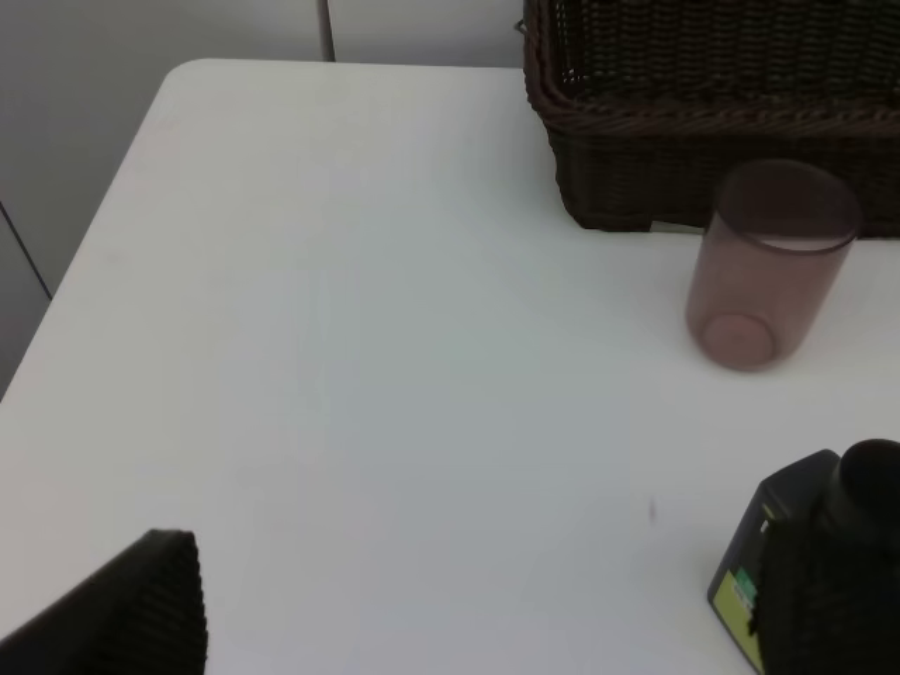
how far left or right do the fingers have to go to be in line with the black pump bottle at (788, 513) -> 4.3 in to the right, approximately.
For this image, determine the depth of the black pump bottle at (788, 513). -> It's 11.6 in away.
